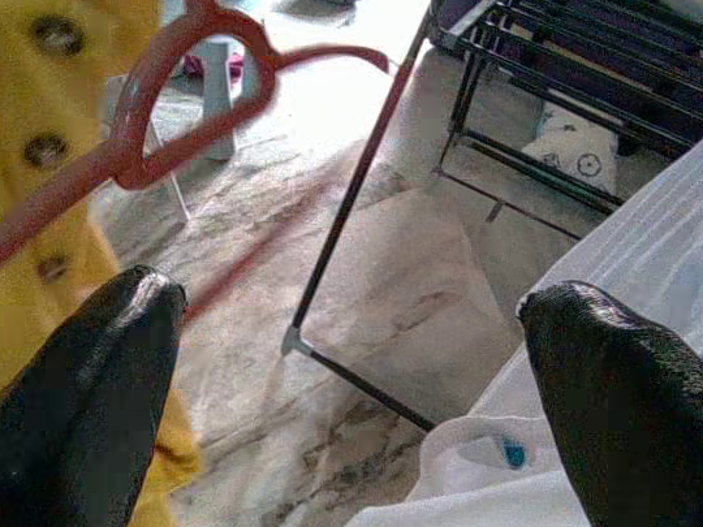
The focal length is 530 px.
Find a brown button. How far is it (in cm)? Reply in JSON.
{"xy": [57, 34], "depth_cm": 13.2}
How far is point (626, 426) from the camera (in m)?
0.071
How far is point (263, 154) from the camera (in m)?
1.177
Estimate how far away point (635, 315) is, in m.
0.079
